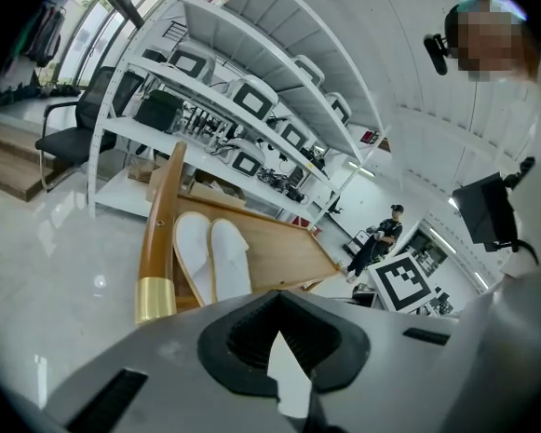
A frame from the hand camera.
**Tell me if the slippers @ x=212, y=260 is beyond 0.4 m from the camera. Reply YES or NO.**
NO.

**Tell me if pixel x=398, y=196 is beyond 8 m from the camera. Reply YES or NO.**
NO.

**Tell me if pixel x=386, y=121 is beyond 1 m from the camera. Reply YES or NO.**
YES.

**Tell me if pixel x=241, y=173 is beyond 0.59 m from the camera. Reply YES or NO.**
YES.

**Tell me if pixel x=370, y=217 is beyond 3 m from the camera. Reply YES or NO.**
YES.

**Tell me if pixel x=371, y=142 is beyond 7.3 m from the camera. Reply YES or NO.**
NO.

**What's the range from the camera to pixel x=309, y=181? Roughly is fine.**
1.8 m.

